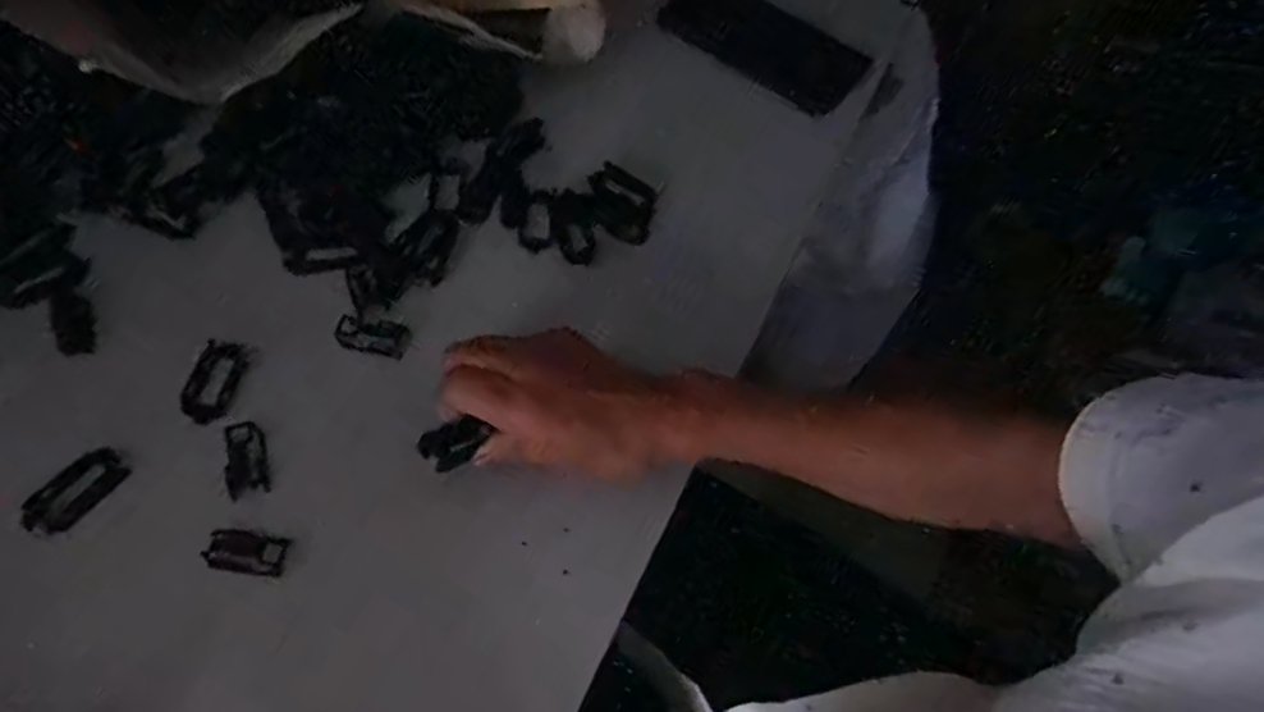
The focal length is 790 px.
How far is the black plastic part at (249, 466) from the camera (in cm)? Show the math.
Opposite edges: (229, 425), (238, 498)
Real size ≈ 4.0 cm
Size in pixels = sqrt((238 - 229)^2 + (498 - 425)^2) = 74 px
Distance from the camera = focal length * real size / size in pixels = 790 * 4.0 / 74 = 42.7 cm
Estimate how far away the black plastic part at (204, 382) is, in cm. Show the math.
Opposite edges: (234, 342), (195, 423)
Real size ≈ 5.1 cm
Size in pixels = sqrt((234 - 195)^2 + (423 - 342)^2) = 90 px
Distance from the camera = focal length * real size / size in pixels = 790 * 5.1 / 90 = 44.8 cm
